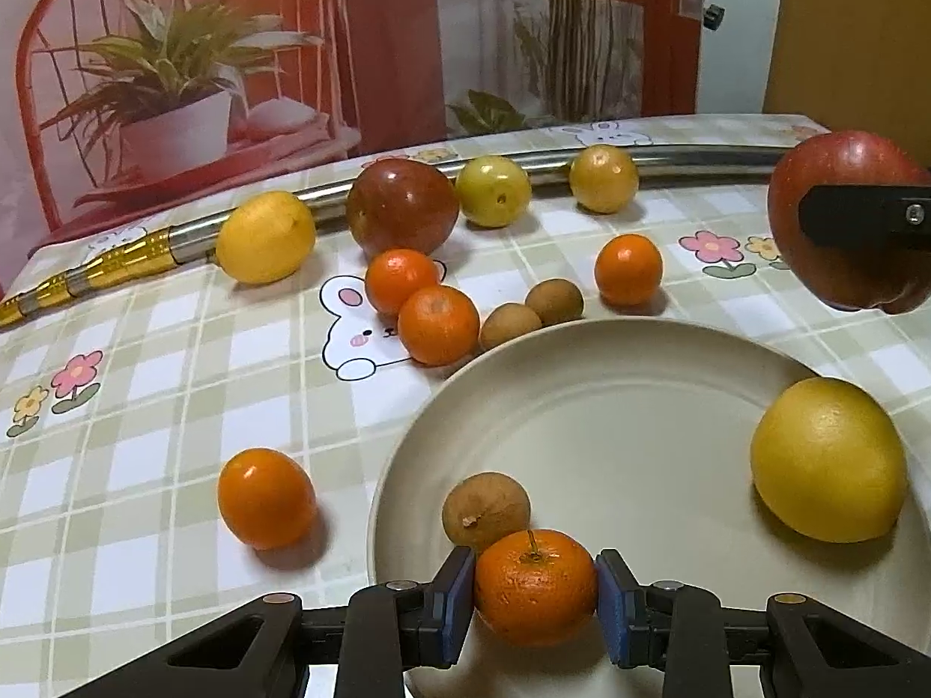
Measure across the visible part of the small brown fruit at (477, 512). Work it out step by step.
Actual size ~ 2.9 cm
Endpoints: (444, 529), (524, 489)
Size in pixels = sqrt((524 - 444)**2 + (529 - 489)**2) = 89 px
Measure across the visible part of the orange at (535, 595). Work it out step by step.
Actual size ~ 3.0 cm
Endpoints: (535, 530), (535, 646)
Size in pixels = 646 - 530 = 116 px
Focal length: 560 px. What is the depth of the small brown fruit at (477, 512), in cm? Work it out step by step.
Distance = focal length * actual size / size in pixels = 560 * 2.9 / 89 = 18.2 cm
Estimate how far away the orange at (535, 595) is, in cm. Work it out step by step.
Distance = focal length * actual size / size in pixels = 560 * 3.0 / 116 = 14.5 cm
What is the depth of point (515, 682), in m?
0.16
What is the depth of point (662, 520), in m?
0.20
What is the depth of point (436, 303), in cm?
24.1
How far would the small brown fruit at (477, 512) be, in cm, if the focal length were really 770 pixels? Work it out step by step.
Distance = focal length * actual size / size in pixels = 770 * 2.9 / 89 = 25.1 cm
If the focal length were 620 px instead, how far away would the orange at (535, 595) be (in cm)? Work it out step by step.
Distance = focal length * actual size / size in pixels = 620 * 3.0 / 116 = 16.0 cm
